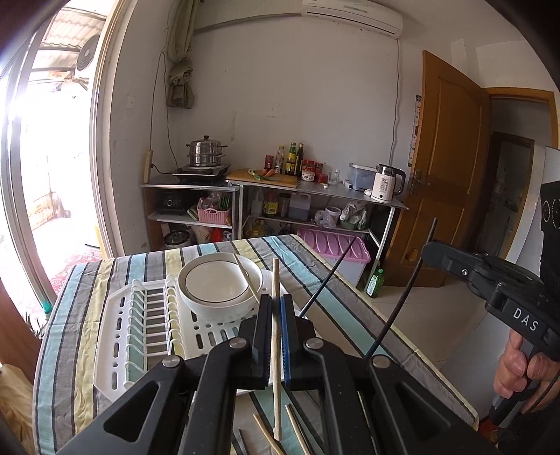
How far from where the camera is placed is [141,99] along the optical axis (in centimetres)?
96.8

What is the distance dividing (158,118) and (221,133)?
0.541 metres

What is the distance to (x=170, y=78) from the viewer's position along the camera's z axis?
114.4cm

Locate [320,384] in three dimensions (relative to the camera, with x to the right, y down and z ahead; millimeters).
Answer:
(16, 51, 66)

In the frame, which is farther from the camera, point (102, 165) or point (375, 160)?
point (375, 160)

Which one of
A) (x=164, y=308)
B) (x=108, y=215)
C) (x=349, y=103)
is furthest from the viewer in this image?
(x=349, y=103)

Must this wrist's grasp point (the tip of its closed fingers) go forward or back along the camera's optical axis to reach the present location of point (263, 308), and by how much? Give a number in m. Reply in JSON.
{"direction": "back", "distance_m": 0.025}

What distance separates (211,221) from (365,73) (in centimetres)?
169.5

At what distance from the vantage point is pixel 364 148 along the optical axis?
4.967 ft

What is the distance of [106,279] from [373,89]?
78.73 inches

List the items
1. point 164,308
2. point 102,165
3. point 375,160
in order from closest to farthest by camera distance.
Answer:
point 164,308
point 102,165
point 375,160

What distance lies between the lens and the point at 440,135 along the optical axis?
3.437ft

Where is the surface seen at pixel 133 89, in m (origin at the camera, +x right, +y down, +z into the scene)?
(-0.915, -0.989, 0.854)

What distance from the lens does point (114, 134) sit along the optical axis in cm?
87.3

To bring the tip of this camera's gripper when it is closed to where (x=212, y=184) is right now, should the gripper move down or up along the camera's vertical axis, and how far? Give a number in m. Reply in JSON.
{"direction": "up", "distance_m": 0.412}

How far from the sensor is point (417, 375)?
28.4 cm

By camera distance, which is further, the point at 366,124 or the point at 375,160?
the point at 375,160

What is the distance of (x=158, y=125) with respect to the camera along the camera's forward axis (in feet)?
4.072

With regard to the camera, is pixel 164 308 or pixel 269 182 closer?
pixel 164 308

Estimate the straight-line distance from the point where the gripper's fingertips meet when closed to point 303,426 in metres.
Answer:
0.238

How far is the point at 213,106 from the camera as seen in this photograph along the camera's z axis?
4.715 ft

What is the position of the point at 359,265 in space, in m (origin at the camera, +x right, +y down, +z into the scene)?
(0.571, 0.141, 1.415)

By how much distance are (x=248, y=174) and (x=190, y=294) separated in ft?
3.916

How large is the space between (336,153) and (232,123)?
2.855 ft

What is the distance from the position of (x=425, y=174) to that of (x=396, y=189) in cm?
28.7

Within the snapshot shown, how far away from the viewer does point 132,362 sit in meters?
0.238

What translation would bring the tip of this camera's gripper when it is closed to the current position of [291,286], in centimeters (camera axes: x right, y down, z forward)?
(3.4, 6.2, 37.0)
